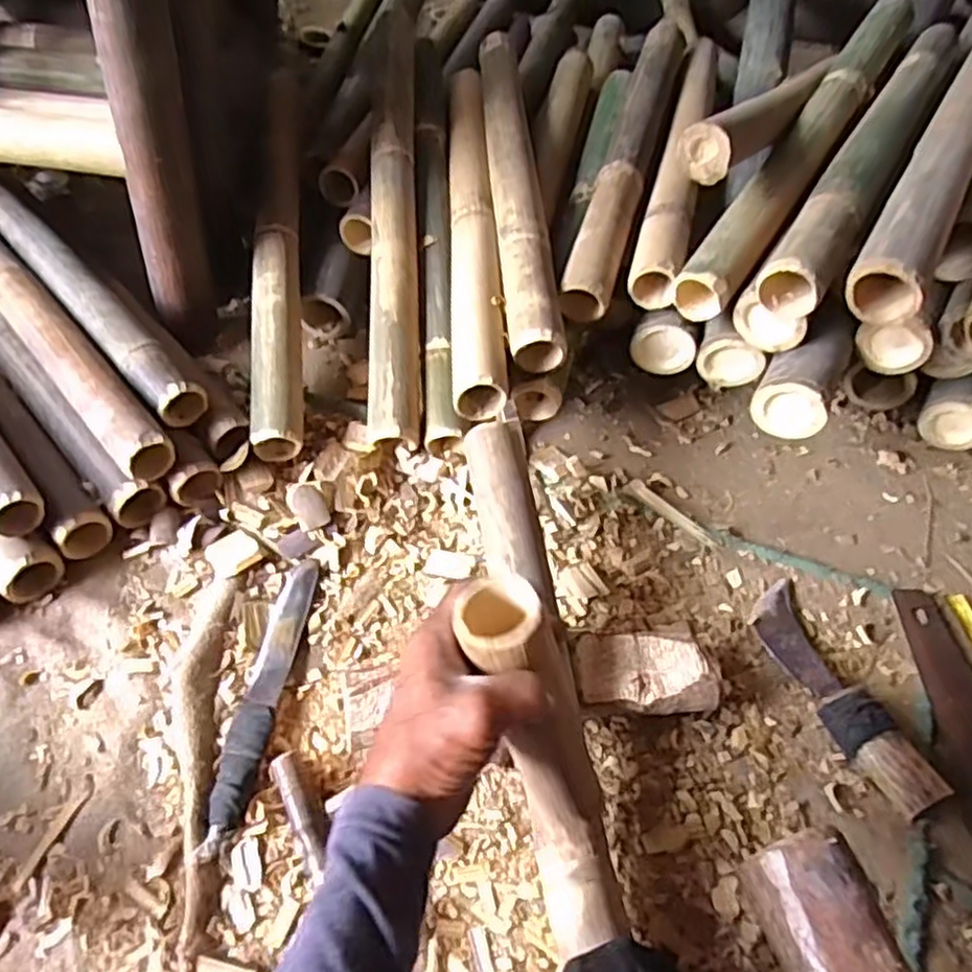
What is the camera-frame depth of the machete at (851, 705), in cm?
70.5
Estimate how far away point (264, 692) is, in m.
0.67
